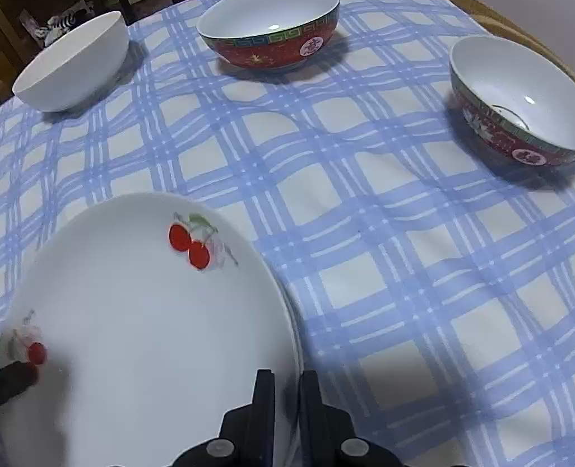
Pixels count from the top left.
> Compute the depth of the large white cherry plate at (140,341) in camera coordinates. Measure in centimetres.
16.3 cm
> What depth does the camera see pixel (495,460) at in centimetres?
11.5 cm
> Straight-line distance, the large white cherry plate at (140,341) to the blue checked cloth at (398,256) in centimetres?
14.0 cm
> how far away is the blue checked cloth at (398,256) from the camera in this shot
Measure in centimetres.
16.8 cm
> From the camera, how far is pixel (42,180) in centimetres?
23.7 cm
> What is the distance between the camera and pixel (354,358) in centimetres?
15.0 cm
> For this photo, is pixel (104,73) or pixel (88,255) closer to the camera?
Pixel (88,255)
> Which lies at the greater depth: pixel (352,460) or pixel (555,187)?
Pixel (555,187)
